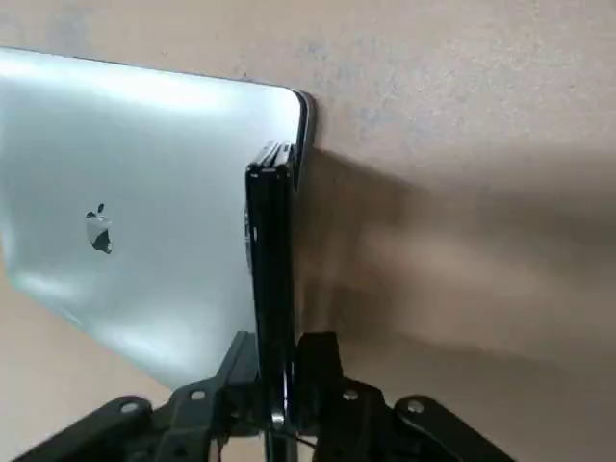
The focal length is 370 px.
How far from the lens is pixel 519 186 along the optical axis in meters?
0.14

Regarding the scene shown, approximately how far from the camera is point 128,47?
22.1cm

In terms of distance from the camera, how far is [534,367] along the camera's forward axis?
0.15 metres

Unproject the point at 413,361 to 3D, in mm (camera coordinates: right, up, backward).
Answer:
(49, -60, -177)

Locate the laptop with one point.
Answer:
(163, 288)

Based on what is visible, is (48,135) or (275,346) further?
(48,135)

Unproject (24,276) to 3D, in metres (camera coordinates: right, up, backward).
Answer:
(-0.261, -0.038, -0.336)

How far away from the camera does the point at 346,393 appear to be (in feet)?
0.34

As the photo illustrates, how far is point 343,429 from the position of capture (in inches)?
3.46

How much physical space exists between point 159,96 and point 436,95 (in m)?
0.15

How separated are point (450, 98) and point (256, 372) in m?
0.12

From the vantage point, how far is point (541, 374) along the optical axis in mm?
152

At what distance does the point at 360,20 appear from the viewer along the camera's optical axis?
155mm

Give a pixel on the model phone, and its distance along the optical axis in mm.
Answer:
(269, 250), 96 mm

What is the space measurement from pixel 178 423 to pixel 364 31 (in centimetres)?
15.7

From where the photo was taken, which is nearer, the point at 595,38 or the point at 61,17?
the point at 595,38

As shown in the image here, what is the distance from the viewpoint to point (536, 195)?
0.14 meters

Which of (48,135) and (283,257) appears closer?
(283,257)

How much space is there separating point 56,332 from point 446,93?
37.9 centimetres
